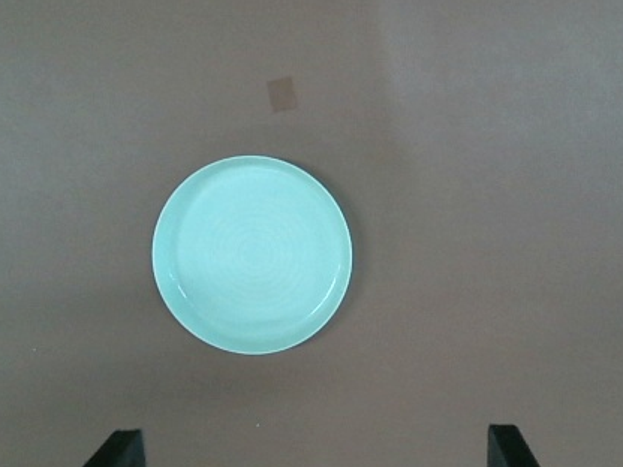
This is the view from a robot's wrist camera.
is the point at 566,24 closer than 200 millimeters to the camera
No.
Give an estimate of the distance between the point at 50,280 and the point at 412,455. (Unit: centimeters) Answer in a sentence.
In the real scene, the point at 50,280 and the point at 412,455 are separated by 39.1 centimeters, point to point.
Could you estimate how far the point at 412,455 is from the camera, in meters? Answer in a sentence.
In this image, the depth of the point at 412,455 is roughly 0.567 meters.
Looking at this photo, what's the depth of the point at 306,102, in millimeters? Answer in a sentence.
The camera sees the point at 306,102 at a depth of 539 millimeters.
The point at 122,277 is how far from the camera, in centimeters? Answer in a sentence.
From the lens, the point at 122,277 is about 57.3 centimeters away.
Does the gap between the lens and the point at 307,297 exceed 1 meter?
No.
